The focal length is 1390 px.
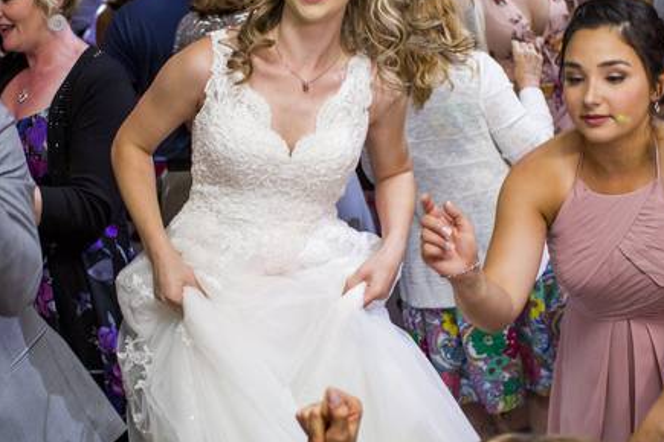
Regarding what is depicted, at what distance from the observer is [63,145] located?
10.2 ft

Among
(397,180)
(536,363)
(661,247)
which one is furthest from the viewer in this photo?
(536,363)

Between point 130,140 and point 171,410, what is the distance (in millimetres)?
603

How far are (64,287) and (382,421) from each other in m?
0.92

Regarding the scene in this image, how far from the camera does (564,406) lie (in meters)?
2.64

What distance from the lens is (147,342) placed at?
283 centimetres

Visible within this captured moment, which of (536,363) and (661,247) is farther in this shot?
(536,363)

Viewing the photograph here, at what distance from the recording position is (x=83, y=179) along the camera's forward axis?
3.03m

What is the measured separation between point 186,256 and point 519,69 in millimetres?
1089

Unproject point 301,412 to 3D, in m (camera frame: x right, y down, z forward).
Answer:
(-0.04, 0.27, 1.93)

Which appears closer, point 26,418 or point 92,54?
point 26,418

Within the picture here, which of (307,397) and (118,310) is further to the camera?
(118,310)

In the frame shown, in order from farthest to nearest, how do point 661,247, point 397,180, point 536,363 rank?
point 536,363 > point 397,180 > point 661,247

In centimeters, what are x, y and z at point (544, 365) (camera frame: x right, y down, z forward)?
(53, 36, 351)

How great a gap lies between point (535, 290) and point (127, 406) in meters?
1.08

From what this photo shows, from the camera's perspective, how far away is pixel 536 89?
136 inches

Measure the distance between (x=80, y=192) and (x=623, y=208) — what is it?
1.18 meters

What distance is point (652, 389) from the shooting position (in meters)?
2.51

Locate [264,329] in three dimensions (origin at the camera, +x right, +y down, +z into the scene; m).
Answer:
(-0.13, 0.21, 2.68)

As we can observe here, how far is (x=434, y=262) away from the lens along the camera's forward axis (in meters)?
2.24

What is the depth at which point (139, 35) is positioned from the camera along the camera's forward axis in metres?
3.68

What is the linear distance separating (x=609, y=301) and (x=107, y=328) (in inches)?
48.2

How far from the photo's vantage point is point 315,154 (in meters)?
2.79
